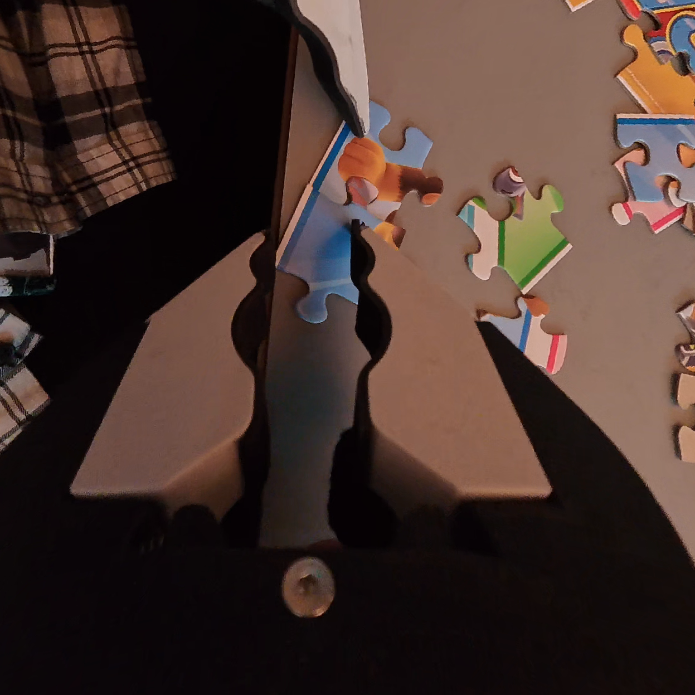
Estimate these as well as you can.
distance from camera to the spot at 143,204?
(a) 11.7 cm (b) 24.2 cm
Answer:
b
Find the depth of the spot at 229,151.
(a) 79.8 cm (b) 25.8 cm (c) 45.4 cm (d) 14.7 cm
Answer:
b
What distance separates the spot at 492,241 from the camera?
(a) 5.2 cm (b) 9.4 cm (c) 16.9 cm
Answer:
c
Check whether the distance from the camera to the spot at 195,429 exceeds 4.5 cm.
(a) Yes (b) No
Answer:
a
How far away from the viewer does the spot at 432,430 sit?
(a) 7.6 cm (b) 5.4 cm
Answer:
a
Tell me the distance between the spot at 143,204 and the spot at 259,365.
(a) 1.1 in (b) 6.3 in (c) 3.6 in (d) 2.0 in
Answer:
b
